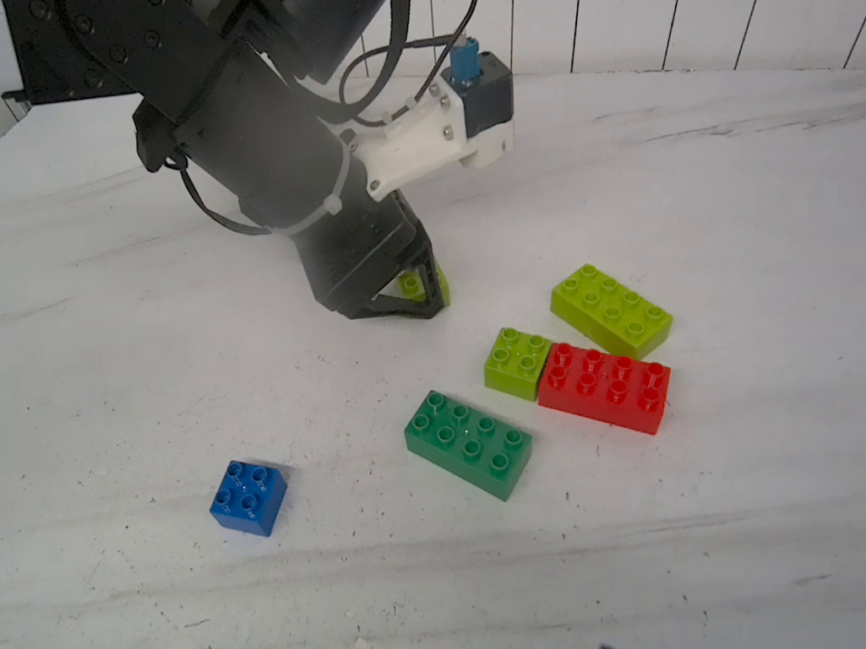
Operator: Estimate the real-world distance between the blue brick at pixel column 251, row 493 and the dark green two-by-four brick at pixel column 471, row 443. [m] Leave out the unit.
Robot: 0.125
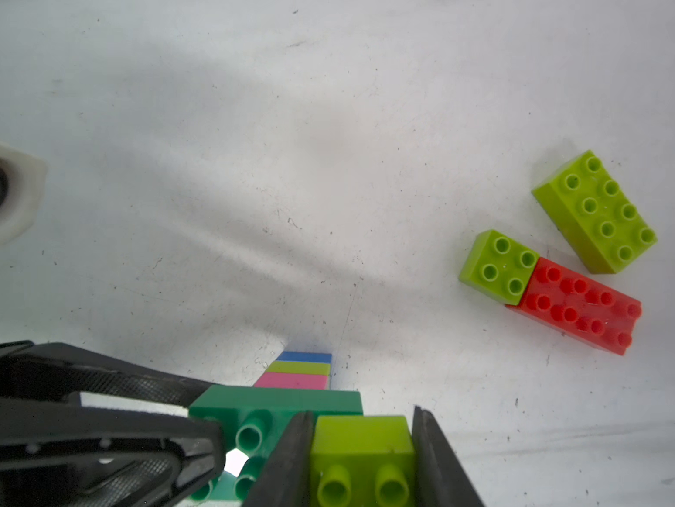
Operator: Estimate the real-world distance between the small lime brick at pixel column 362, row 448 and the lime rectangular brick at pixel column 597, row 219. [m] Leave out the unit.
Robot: 0.183
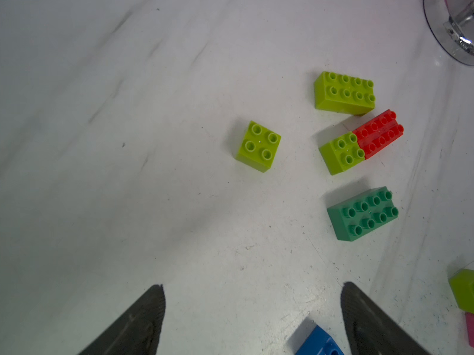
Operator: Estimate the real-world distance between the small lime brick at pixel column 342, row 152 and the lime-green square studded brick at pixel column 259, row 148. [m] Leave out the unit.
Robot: 0.086
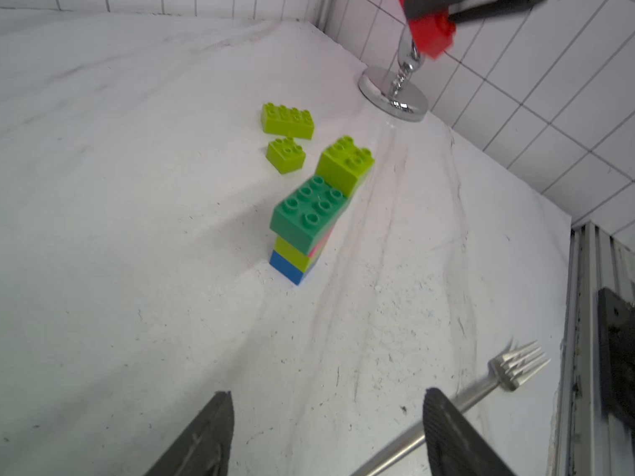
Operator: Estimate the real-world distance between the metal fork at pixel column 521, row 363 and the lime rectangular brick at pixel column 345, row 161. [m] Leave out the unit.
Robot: 0.254
